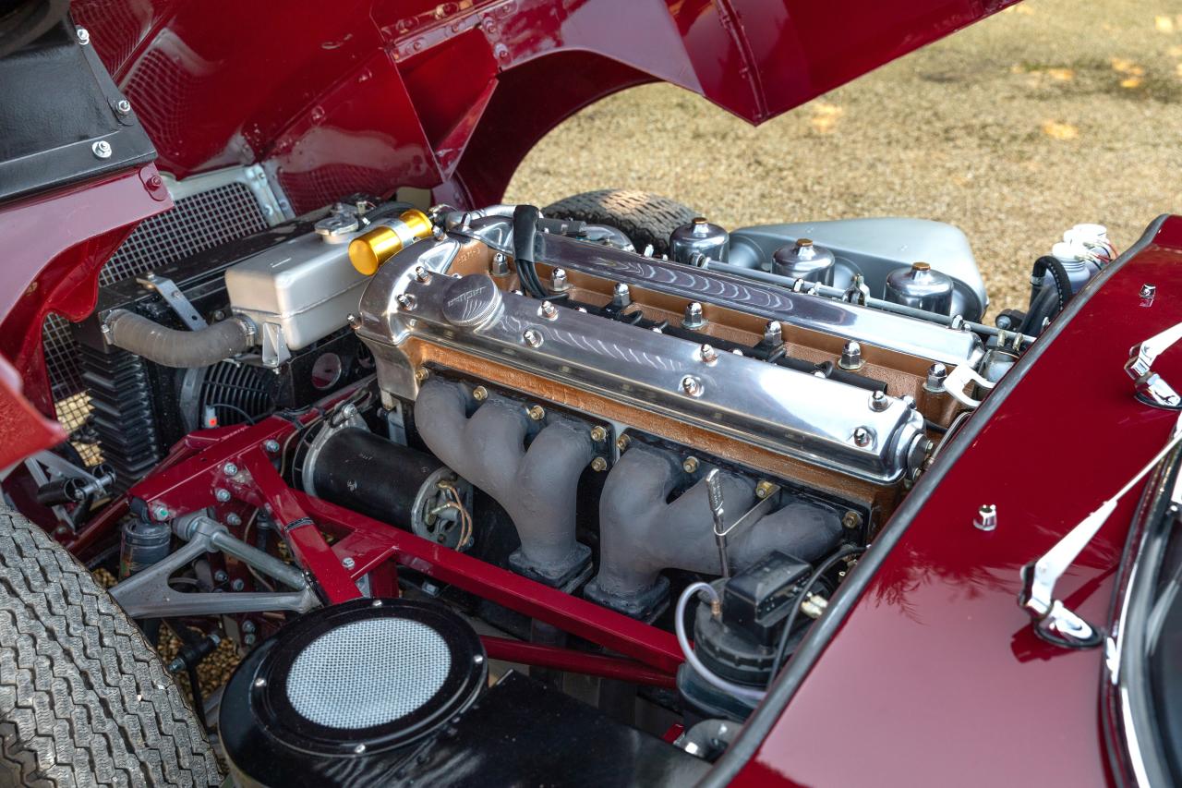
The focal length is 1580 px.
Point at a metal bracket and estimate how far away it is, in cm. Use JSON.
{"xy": [182, 603], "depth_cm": 157.7}
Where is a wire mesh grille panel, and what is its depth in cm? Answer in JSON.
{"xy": [142, 257], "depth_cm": 187.3}
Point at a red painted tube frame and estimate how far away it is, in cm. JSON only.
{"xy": [375, 544], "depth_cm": 159.1}
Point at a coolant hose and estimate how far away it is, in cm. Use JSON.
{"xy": [177, 341], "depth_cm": 166.1}
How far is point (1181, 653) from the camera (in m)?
1.09
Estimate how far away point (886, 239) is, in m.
1.87
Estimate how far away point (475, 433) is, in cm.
160.6
